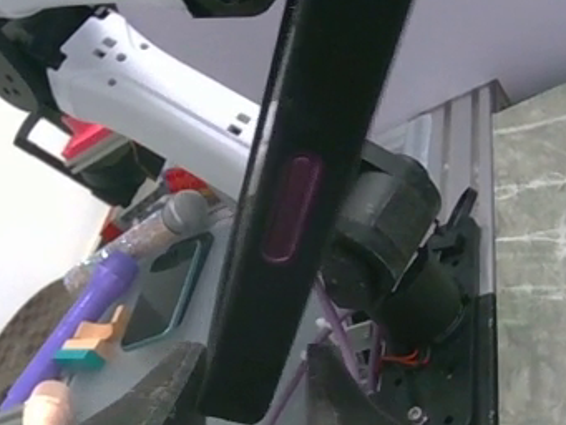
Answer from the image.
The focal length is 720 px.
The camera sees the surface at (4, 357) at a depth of 137 cm.
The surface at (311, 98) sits 9 cm from the camera.
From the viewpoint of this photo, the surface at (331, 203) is 9 cm away.
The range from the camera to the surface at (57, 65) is 46 cm.
